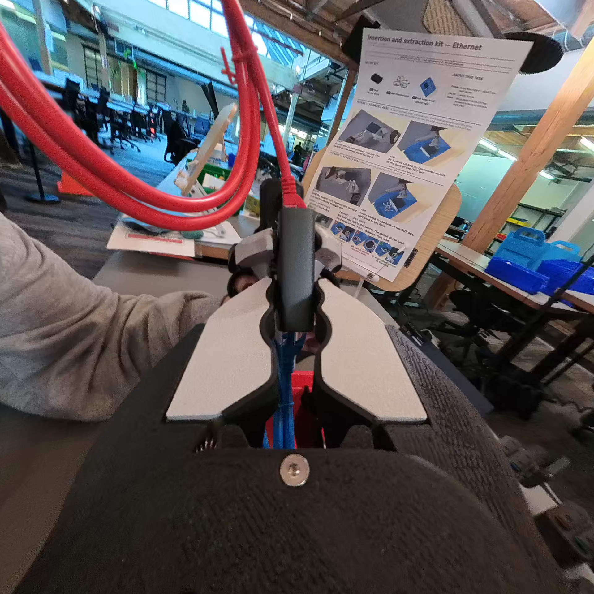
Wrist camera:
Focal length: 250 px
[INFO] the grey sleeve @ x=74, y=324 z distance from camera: 0.26 m
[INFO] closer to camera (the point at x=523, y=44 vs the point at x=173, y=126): the point at x=523, y=44
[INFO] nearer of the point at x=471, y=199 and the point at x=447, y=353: the point at x=447, y=353
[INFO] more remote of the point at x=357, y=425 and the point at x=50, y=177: the point at x=50, y=177
